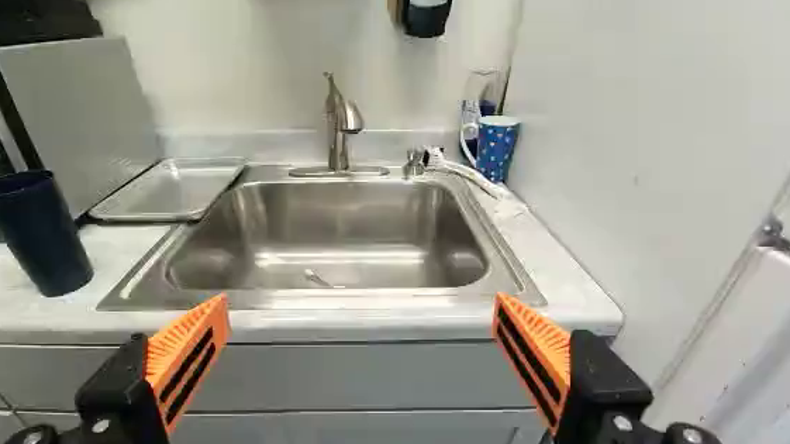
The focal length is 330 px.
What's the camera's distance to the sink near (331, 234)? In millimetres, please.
830

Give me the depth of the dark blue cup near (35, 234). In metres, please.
0.412

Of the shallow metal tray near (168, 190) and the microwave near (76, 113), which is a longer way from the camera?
shallow metal tray

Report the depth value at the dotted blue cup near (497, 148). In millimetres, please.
713

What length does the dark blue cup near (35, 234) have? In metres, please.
0.177

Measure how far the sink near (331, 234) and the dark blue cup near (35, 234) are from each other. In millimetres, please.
539

